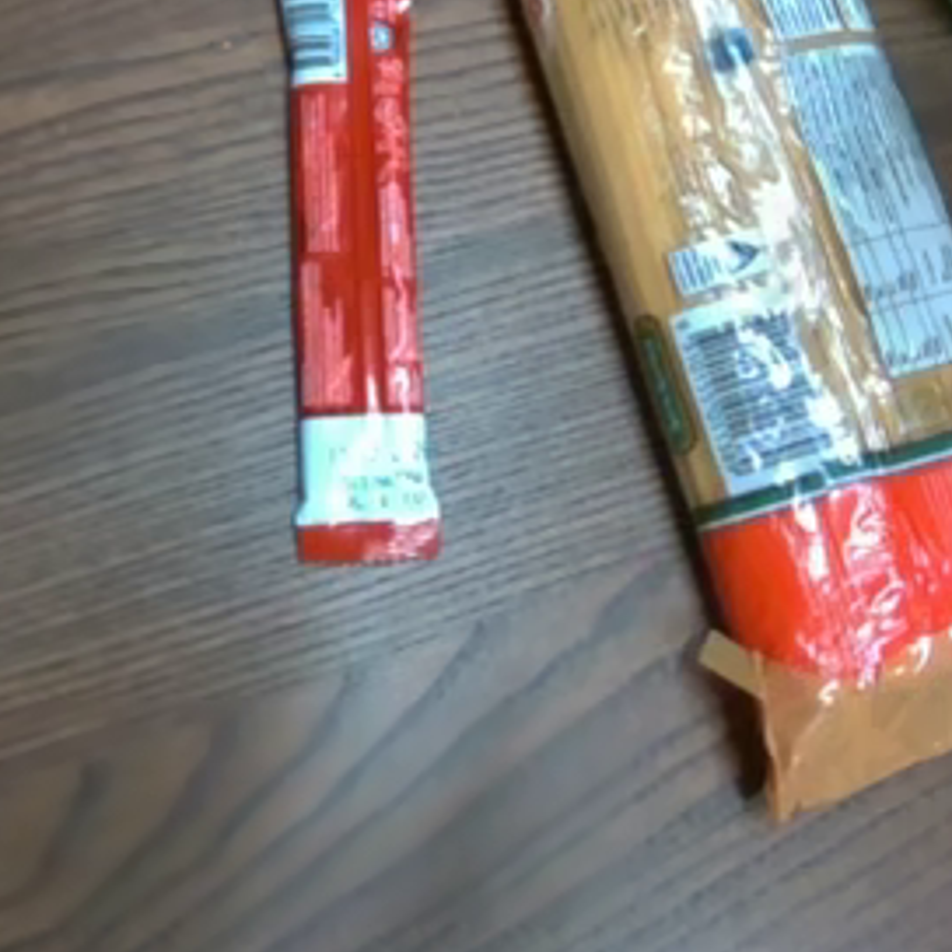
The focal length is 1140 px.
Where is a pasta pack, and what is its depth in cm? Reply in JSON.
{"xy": [789, 260], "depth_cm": 26.1}
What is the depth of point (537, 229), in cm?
28.9
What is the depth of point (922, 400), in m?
0.26
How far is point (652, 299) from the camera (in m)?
0.27
